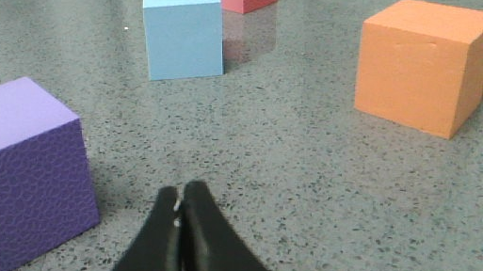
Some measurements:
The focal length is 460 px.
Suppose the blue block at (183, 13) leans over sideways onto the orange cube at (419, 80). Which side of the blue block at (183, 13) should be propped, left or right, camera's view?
Right
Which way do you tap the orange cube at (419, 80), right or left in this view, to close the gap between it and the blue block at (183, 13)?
Left
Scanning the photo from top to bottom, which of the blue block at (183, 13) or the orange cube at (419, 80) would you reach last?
The orange cube
